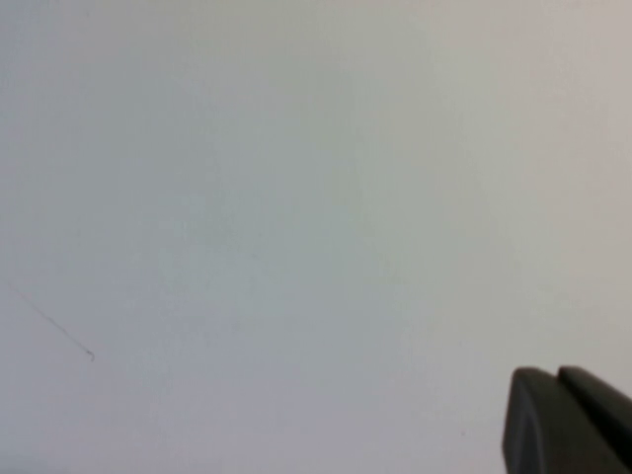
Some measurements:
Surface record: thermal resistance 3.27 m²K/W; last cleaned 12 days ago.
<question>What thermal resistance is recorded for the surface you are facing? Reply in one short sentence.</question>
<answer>Its recorded thermal resistance is 3.27 m²K/W.</answer>
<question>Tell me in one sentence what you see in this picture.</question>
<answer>I see a plain white wall with a thin scratch-like mark on the left and a dark part of my gripper in the lower right corner.</answer>
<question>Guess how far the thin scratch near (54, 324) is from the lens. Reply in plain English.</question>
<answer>It's roughly 58.4 centimetres from the lens.</answer>
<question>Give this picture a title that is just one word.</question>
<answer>Wall</answer>
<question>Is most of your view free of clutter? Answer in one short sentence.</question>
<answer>Yes, most of my view is free of clutter.</answer>
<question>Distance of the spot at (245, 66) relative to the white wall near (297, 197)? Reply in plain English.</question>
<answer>Looks like 12.2 centimetres.</answer>
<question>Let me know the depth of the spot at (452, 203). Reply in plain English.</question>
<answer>About 53.7 centimetres.</answer>
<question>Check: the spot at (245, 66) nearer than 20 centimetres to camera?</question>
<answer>no</answer>
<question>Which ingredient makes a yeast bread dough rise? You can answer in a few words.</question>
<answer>The yeast</answer>
